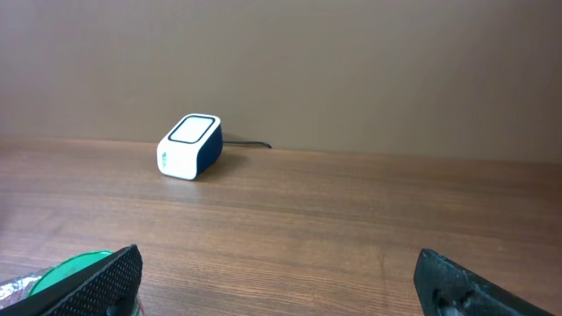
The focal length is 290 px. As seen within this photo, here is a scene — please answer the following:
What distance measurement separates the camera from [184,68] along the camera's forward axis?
0.600 m

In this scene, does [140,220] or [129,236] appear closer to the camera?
[129,236]

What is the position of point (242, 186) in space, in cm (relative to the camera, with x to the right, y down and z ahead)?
(-6.3, 5.2, 50.3)

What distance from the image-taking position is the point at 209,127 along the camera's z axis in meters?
0.544

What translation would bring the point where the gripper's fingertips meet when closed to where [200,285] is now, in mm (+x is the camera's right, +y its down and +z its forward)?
(-85, 106, 216)

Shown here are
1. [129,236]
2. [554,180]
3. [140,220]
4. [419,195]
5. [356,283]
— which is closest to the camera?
[356,283]

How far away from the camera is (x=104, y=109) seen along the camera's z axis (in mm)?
675

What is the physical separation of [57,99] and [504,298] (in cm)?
87.1

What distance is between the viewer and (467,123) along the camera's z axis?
0.558 meters

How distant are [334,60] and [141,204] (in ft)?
1.402

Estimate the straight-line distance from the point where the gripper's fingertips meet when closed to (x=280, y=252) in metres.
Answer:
0.274

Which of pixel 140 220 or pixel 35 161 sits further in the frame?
pixel 35 161

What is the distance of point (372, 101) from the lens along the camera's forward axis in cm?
56.8

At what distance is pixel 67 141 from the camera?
70.9 cm

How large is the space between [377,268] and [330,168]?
0.835 ft

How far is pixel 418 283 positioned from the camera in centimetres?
9.3

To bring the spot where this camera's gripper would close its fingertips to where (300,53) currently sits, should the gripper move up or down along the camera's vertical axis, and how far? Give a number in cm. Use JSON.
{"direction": "up", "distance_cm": 23.4}

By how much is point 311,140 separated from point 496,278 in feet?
1.301

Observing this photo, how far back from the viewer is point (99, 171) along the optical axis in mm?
560

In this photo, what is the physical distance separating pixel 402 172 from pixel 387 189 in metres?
0.075

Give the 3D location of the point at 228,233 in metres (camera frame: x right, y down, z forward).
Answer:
(-0.068, 0.104, 0.391)

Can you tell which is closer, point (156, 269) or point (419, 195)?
point (156, 269)

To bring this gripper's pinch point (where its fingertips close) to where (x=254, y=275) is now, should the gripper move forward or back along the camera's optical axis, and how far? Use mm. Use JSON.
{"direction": "forward", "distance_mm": 228}

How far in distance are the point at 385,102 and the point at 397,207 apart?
0.228m

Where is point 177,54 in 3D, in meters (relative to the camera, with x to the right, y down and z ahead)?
(-0.209, -0.212, 0.589)

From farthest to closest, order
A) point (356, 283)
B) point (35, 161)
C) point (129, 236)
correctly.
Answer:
point (35, 161), point (129, 236), point (356, 283)

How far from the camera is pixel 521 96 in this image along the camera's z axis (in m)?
0.521
